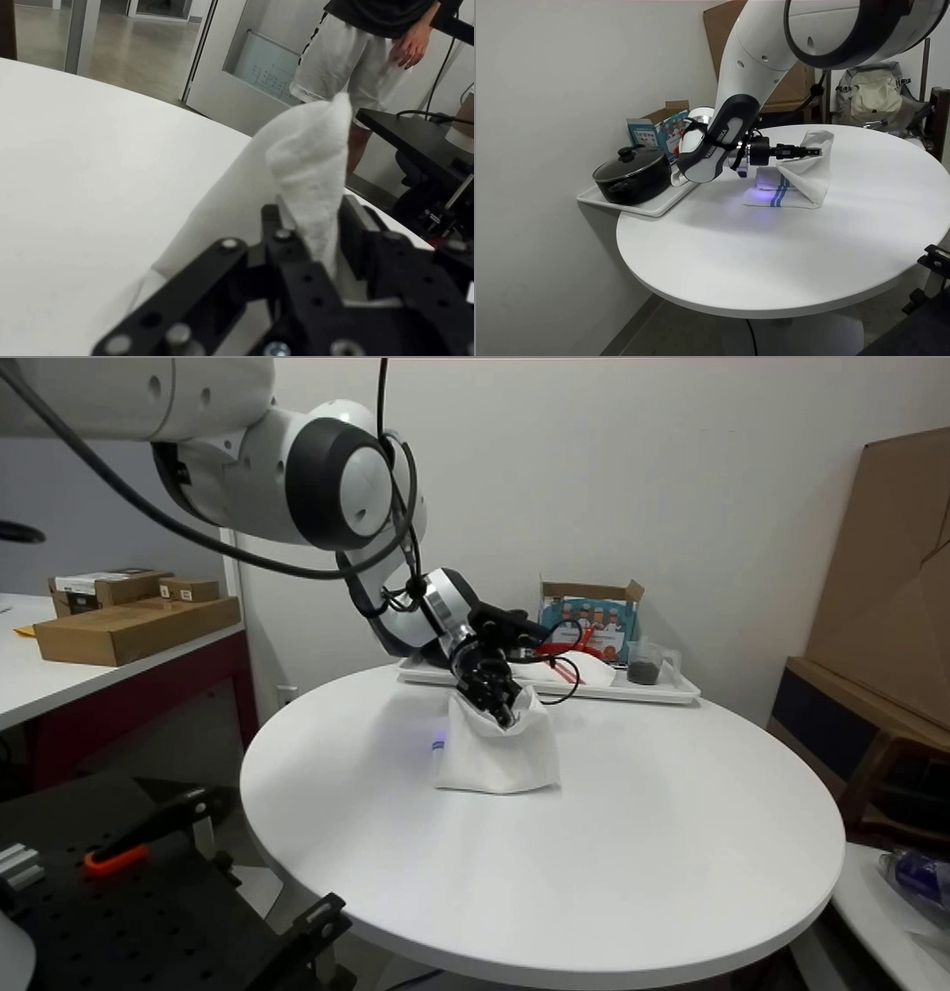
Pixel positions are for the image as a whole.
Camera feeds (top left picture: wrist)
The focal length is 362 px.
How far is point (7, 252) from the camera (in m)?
0.204
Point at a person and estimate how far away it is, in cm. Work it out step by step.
Pixel: (346, 55)
Edge pixels: (311, 37), (396, 89)
Span in the image = √((396 − 311)² + (89 − 37)²) = 100 px
True span ≈ 39.2 cm
Distance from the camera = focal length × true span / span in the image = 362 × 39.2 / 100 = 141.9 cm
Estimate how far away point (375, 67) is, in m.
1.382
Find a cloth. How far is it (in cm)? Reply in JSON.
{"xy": [309, 163], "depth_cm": 15.8}
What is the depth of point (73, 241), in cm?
22.7
